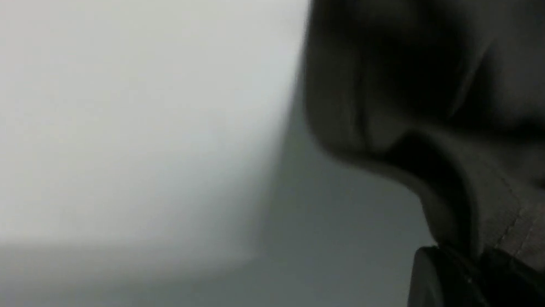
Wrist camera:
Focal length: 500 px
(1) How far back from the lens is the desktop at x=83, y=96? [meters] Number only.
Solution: 0.201
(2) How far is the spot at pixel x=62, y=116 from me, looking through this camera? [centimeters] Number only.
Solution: 20.0
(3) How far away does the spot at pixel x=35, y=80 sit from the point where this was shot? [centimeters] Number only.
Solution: 19.7
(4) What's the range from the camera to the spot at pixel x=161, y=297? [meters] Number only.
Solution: 0.216
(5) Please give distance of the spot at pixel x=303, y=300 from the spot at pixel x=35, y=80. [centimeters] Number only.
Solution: 14.9
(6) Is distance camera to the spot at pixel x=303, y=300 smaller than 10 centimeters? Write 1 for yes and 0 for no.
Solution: 0
